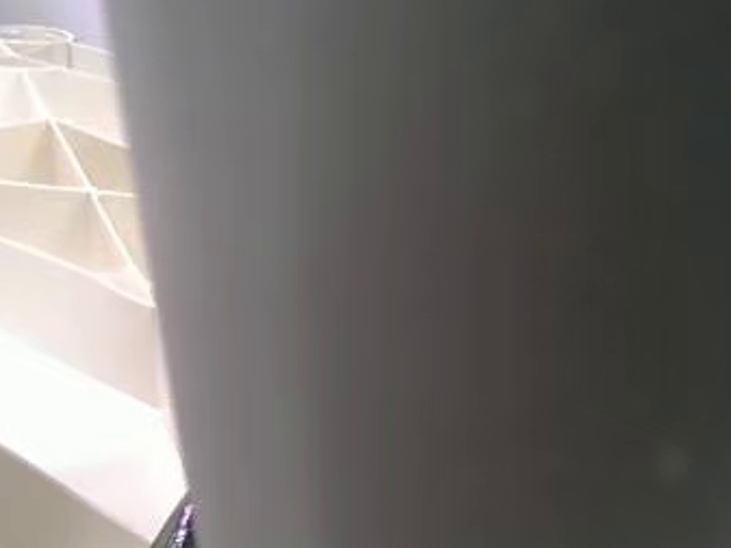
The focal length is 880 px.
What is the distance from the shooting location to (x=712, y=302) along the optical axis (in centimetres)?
4.4

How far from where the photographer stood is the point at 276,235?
4.9 cm

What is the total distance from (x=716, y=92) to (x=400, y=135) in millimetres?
15

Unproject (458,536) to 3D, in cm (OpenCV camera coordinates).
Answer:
(0.5, 1.5, 5.0)

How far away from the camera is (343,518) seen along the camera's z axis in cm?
5.2

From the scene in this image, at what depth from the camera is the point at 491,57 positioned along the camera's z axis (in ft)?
0.137

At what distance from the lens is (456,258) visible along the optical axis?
0.045 m

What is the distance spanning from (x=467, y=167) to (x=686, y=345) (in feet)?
0.048

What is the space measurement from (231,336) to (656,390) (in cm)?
2.5

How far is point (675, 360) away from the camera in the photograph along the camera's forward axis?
4.5 cm

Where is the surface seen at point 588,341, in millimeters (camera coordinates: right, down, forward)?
(12, 4, 45)

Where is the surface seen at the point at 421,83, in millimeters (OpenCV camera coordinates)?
(3, -9, 43)

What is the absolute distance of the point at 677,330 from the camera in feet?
0.146

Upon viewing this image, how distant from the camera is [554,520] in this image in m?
0.049

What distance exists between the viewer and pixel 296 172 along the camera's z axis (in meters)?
0.047
